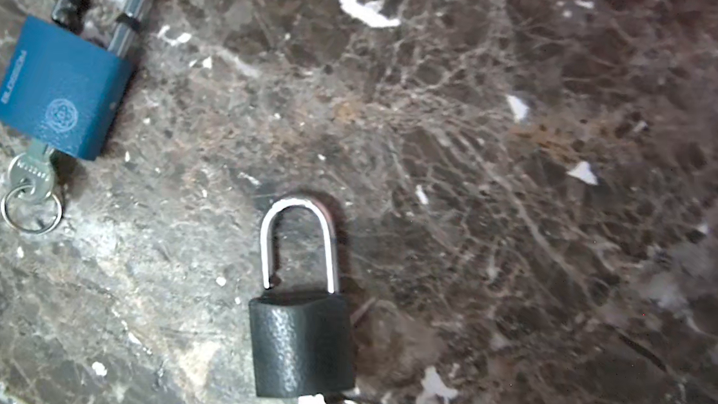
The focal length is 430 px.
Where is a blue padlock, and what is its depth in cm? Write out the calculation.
Position in the image: (64, 82)
Endpoints: (28, 17), (125, 55)
Apparent span = √((125 - 28)² + (55 - 17)²) = 104 px
Actual span ≈ 3.3 cm
Distance from the camera = focal length · actual span / apparent span = 430 · 3.3 / 104 = 13.6 cm
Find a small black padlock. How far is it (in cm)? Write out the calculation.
Position in the image: (300, 322)
Endpoints: (250, 300), (339, 292)
Apparent span = √((339 - 250)² + (300 - 292)²) = 89 px
Actual span ≈ 2.8 cm
Distance from the camera = focal length · actual span / apparent span = 430 · 2.8 / 89 = 13.5 cm
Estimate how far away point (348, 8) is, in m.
0.146
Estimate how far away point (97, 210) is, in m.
0.153
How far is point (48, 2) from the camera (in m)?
0.157
